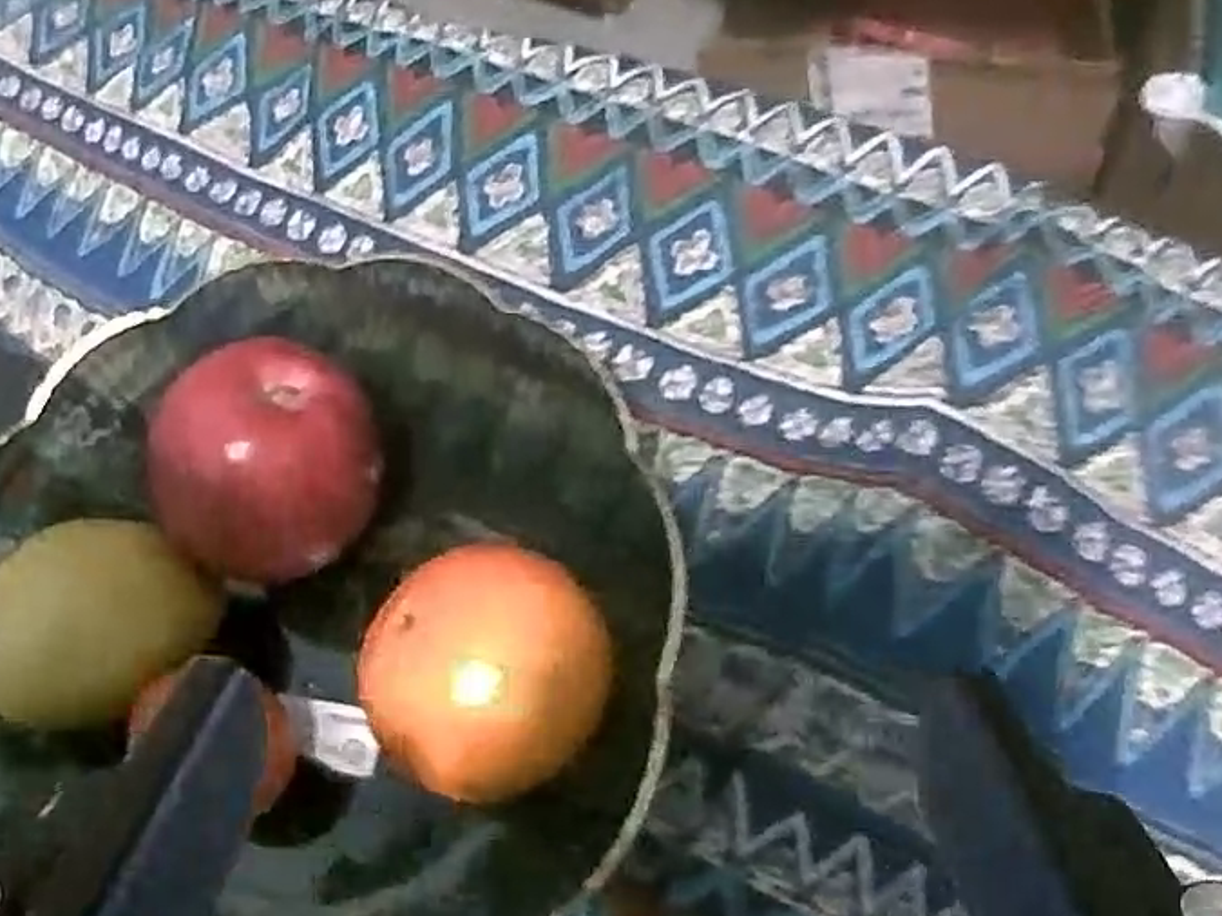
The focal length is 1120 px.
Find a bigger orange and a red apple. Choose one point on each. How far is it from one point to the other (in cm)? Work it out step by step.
Bigger orange: pixel (487, 661), depth ≈ 26.2 cm
Red apple: pixel (267, 457), depth ≈ 30.0 cm
Gap across the image ≈ 8.0 cm
Depth gap = 30.0 - 26.2 = 3.8 cm
Distance = √(gap across the image² + depth gap²) = √(8.0² + 3.8²) = 8.9 cm
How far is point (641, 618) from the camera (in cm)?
26.9
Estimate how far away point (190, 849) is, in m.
0.088
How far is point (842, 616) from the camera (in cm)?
27.7
